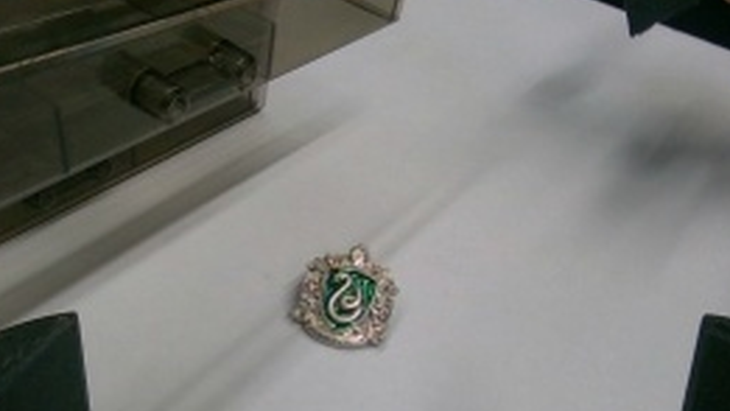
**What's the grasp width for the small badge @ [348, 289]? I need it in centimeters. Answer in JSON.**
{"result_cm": 3.3}

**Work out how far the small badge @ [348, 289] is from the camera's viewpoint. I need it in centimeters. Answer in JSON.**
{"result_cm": 21.6}

